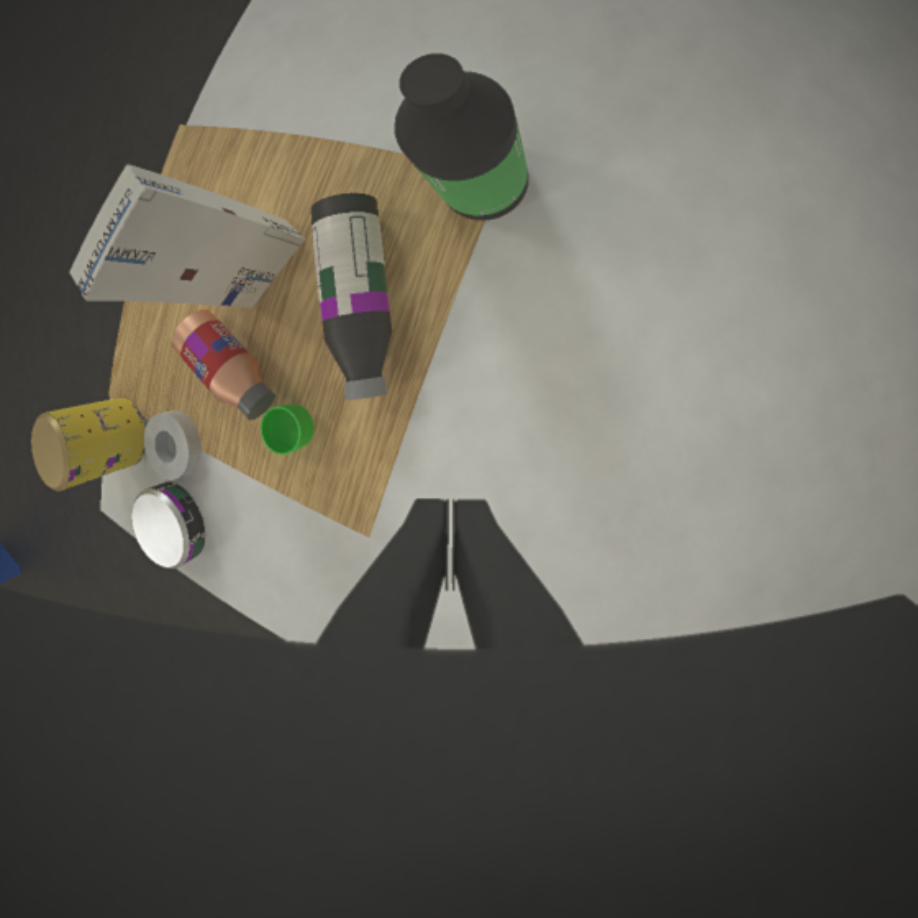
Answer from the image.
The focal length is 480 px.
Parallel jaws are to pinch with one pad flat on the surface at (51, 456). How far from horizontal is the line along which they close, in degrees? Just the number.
90
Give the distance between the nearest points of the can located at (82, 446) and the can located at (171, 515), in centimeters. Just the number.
3.4
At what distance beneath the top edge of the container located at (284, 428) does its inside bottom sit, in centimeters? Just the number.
2.1
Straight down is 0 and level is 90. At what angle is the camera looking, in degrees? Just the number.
18
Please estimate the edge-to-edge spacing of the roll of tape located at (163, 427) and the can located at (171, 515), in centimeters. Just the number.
0.9
